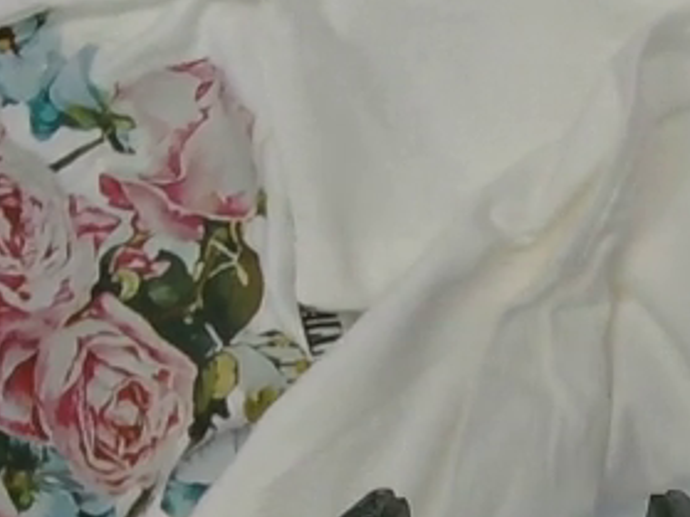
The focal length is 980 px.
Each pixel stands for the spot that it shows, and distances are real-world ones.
Query: How far is the spot at pixel column 503, row 218 to the spot at pixel column 221, row 209? Tell me briefly.
Result: Approximately 3.3 in.
Query: Where along the depth axis is the spot at pixel column 196, row 171, counting from the camera? Answer in a sentence.
Result: The camera is 11.8 in from the spot at pixel column 196, row 171.
Query: How far apart, point to point, are the spot at pixel column 631, row 498 and the spot at pixel column 134, row 209? Tell me briefly.
Result: approx 6.6 in
Query: The spot at pixel column 134, row 209 or the spot at pixel column 671, row 23: which one is farther away from the camera? Tell me briefly.
Result: It's the spot at pixel column 134, row 209.
